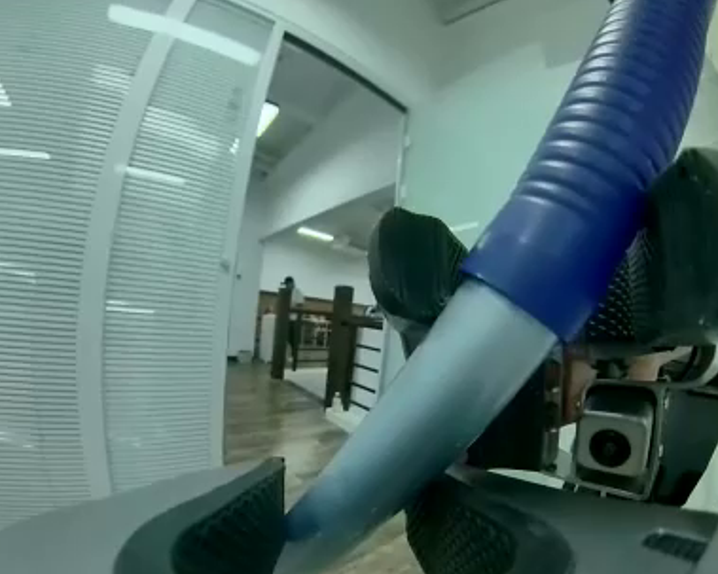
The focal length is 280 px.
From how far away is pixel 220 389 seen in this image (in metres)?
0.986

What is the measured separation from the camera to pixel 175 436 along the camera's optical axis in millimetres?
862

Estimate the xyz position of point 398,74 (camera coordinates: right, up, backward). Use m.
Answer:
(0.262, 1.350, -1.621)

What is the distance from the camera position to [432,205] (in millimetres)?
1480

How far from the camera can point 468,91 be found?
135.2cm

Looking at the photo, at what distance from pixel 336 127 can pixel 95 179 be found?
310.5 cm

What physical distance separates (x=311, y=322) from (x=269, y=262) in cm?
133.0

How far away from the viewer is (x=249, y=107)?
3.505 ft

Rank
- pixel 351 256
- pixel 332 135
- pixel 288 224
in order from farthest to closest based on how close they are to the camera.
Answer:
pixel 351 256
pixel 288 224
pixel 332 135

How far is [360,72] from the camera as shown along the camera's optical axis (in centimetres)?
145.2

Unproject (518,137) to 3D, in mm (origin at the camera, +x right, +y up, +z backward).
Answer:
(702, 672, -1130)

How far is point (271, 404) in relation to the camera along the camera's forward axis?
2759 millimetres

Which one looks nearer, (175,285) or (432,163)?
(175,285)

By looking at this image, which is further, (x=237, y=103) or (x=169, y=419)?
(x=237, y=103)

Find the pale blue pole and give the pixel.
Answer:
(391, 429)

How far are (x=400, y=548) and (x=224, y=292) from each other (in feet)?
4.435

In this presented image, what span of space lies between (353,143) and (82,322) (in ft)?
9.790

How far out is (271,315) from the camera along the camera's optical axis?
4860 millimetres
